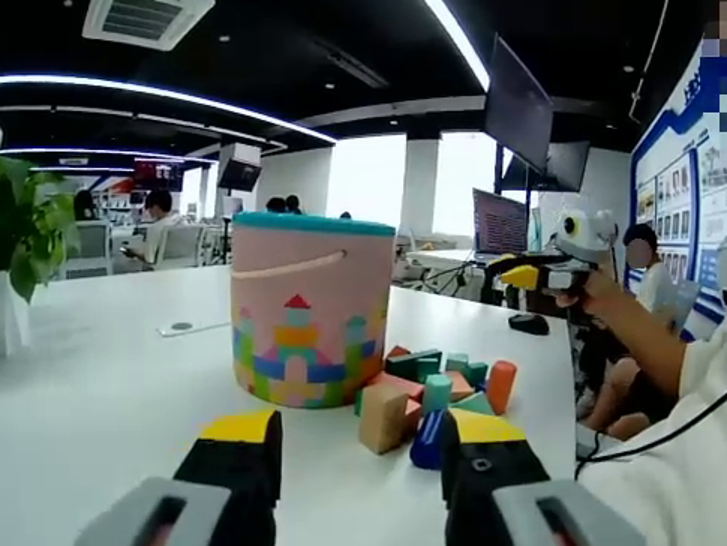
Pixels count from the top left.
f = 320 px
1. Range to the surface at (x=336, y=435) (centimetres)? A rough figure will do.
Approximately 28 centimetres
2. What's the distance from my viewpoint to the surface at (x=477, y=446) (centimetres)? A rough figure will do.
Approximately 8 centimetres
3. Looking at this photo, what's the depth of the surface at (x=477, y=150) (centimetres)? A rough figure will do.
Approximately 439 centimetres
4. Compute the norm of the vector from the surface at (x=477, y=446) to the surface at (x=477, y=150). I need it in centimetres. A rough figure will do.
Approximately 503 centimetres
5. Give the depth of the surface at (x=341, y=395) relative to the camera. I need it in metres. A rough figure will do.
Approximately 0.33 metres
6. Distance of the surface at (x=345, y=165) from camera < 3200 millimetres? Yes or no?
No
